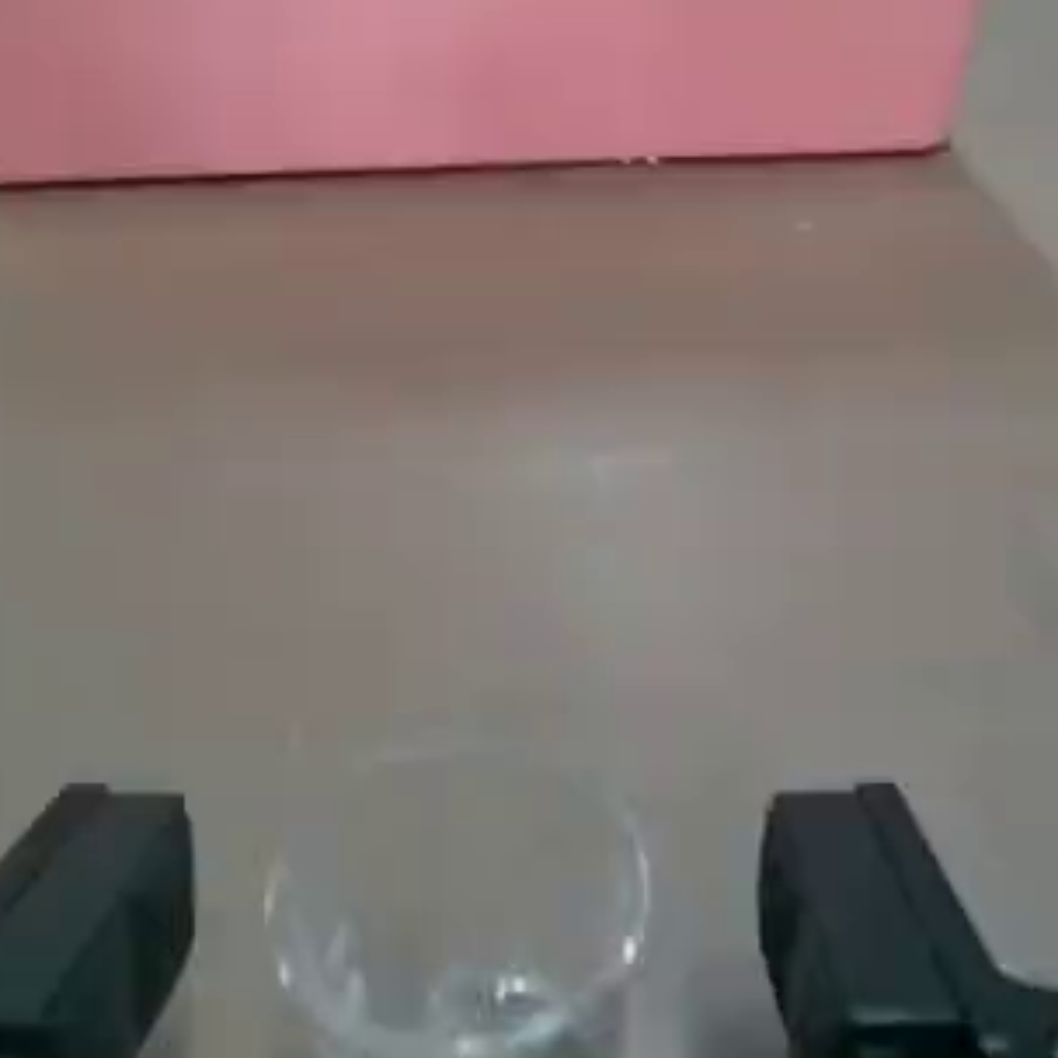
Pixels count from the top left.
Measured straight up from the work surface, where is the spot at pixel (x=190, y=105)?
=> about 2.5 cm
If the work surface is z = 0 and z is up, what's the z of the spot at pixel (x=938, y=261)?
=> about 0.0 cm
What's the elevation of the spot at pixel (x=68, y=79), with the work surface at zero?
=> about 3.5 cm
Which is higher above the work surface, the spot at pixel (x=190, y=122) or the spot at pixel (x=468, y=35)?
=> the spot at pixel (x=468, y=35)
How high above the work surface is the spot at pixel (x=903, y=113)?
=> about 1.5 cm
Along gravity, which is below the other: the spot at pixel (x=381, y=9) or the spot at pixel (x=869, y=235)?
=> the spot at pixel (x=869, y=235)
